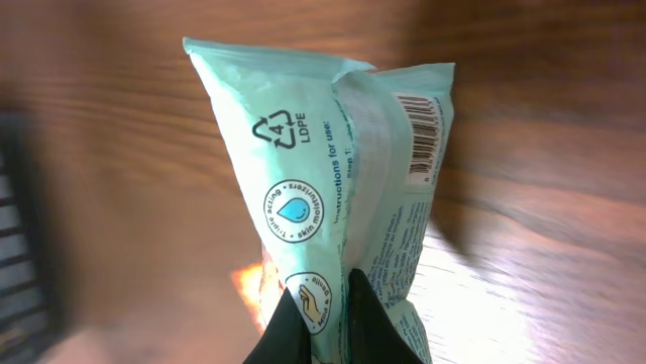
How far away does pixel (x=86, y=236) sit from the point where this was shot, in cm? 36.8 cm
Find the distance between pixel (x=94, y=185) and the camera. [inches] 12.9 in
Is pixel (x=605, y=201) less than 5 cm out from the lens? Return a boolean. false
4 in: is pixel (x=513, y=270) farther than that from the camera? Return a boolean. true
